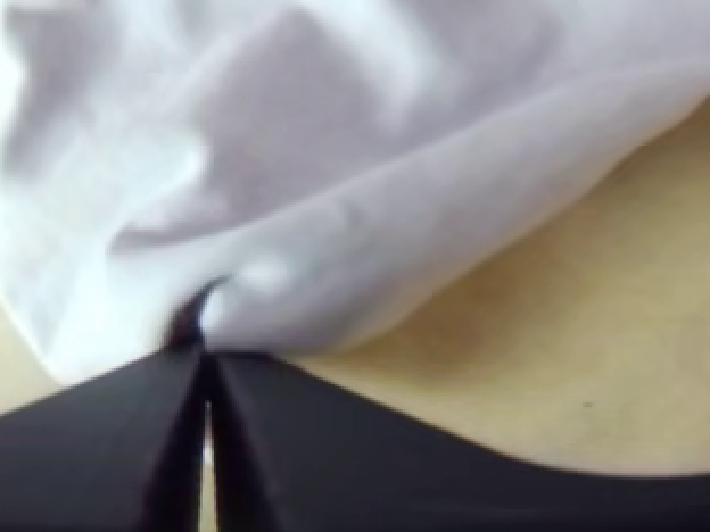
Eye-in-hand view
Checking: how far is the surface at [542, 42] from my camera right now? Answer in a sentence. -> Looking through the camera, the surface at [542, 42] is about 0.126 meters away.
From where the camera stands, is the surface at [499, 394] or the surface at [271, 82] closer? Answer in a sentence. -> Measured from the camera, the closer of the surface at [499, 394] and the surface at [271, 82] is the surface at [271, 82].
Tell me the distance from the viewpoint to the surface at [449, 394]. Answer in a sentence. -> In camera coordinates, the surface at [449, 394] has a depth of 0.178 meters.
Find out if the surface at [39, 105] is farther than 0.28 meters from the camera -> no
Depth reading at the surface at [574, 424]? Answer in a sentence. -> The surface at [574, 424] appears at a camera distance of 0.174 meters.
At what distance from the camera does the surface at [492, 328] appear? Answer in a sentence. -> In this image, the depth of the surface at [492, 328] is roughly 0.167 meters.
